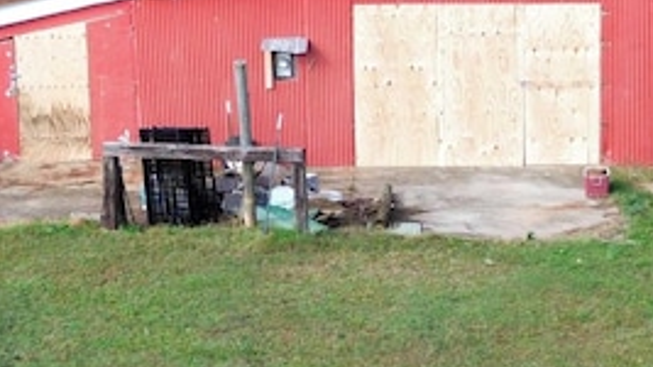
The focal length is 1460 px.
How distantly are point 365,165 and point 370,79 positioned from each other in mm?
978

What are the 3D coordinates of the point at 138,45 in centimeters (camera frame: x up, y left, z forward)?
(159, 216, 1680)

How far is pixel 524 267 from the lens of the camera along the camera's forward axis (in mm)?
12013

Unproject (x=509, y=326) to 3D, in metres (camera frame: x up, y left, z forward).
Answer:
(-1.02, -1.31, 10.42)

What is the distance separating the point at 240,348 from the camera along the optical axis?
10.1m

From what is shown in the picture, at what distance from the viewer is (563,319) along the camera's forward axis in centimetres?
1056

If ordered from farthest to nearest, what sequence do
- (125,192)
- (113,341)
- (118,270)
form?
(125,192) > (118,270) > (113,341)

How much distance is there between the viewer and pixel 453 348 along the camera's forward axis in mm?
9958

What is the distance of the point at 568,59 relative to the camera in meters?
16.2

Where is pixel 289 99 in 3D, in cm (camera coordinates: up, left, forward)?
(97, 42, 1667)

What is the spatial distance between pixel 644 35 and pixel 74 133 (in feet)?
21.9

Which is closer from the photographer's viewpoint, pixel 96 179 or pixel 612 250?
pixel 612 250

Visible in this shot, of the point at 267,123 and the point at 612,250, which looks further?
the point at 267,123

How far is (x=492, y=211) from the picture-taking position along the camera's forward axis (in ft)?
46.6

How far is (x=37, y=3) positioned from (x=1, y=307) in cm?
714

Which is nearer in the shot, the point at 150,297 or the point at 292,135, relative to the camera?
the point at 150,297

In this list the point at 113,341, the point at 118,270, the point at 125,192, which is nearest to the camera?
the point at 113,341

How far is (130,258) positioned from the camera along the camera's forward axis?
1249cm

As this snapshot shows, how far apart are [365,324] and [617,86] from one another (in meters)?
6.69

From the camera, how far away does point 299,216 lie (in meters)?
13.1

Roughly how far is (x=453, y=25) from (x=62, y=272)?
6055 mm

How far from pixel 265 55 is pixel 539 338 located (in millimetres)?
7268

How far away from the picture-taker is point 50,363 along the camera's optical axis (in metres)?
9.83
